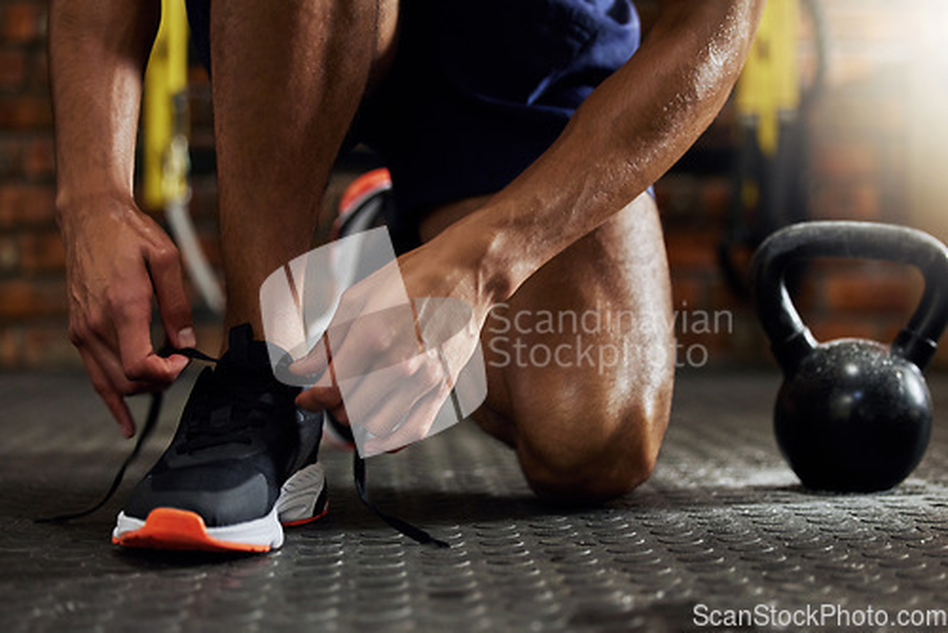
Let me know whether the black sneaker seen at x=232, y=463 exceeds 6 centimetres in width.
yes
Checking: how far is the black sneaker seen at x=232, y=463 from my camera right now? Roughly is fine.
99 centimetres
